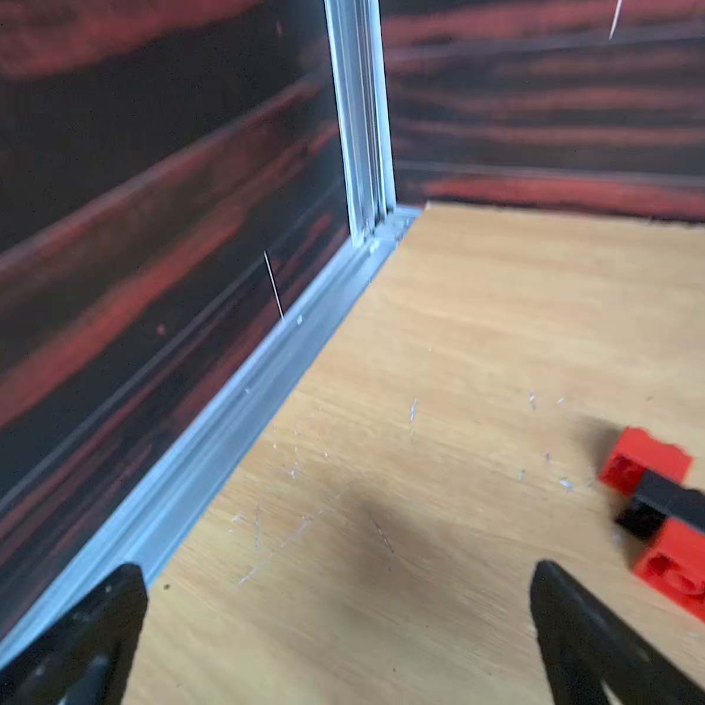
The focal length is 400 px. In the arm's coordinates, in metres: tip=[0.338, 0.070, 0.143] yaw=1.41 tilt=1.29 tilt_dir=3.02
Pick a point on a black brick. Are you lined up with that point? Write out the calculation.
Black brick: pixel (672, 507)
Where the gripper would land, going straight down: (369, 694)
Gap right in the image ≈ 0.153 m
Gap up in the image ≈ 0.057 m
Image right, in the arm's axes = (cos(yaw), sin(yaw)) = (cos(1.41), sin(1.41)) = (0.160, 0.987)
Image up, in the arm's axes = (-sin(yaw), cos(yaw)) = (-0.987, 0.160)
Move = gap right * image right + gap up * image up = 0.153 * (0.160, 0.987) + 0.057 * (-0.987, 0.160) = (-0.032, 0.160) m
Goal = tip + move = (0.338, 0.070) + (-0.032, 0.160) = (0.306, 0.230) m
Distance to move = sqrt((-0.032)^2 + 0.160^2) = 0.163 m
Lined up (within 0.02 m)? 0.163 >= 0.02, so no
